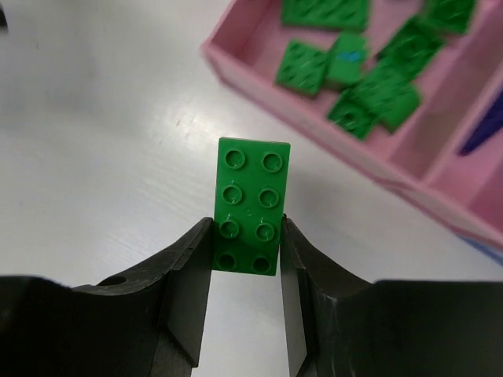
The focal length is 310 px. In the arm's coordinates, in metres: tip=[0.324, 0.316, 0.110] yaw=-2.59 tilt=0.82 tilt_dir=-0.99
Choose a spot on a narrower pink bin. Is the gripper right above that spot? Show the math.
Narrower pink bin: at (414, 161)
Going straight down, the gripper lands at: (246, 225)
Error right in the image ≈ 0.115 m
Error up in the image ≈ 0.034 m
Image right, in the arm's axes = (cos(yaw), sin(yaw)) = (cos(-2.59), sin(-2.59)) = (-0.852, -0.524)
Image up, in the arm's axes = (-sin(yaw), cos(yaw)) = (0.524, -0.852)
Move = error right × image right + error up × image up = 0.115 × (-0.852, -0.524) + 0.034 × (0.524, -0.852) = (-0.080, -0.089) m
Target = tip + move = (0.324, 0.316) + (-0.080, -0.089) = (0.244, 0.227) m
Distance to move = √((-0.080)² + (-0.089)²) = 0.120 m
Lined up (within 0.02 m)? 0.120 ≥ 0.02, so no
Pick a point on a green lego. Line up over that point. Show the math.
Green lego: at (252, 170)
Going straight down, the gripper lands at: (246, 225)
Error right in the image ≈ 0.004 m
Error up in the image ≈ 0.027 m
Image right, in the arm's axes = (cos(yaw), sin(yaw)) = (cos(-2.59), sin(-2.59)) = (-0.852, -0.524)
Image up, in the arm's axes = (-sin(yaw), cos(yaw)) = (0.524, -0.852)
Move = error right × image right + error up × image up = 0.004 × (-0.852, -0.524) + 0.027 × (0.524, -0.852) = (0.011, -0.025) m
Target = tip + move = (0.324, 0.316) + (0.011, -0.025) = (0.335, 0.291) m
Distance to move = √(0.011² + (-0.025)²) = 0.027 m
Lined up before moving (within 0.02 m)? 0.027 ≥ 0.02, so no
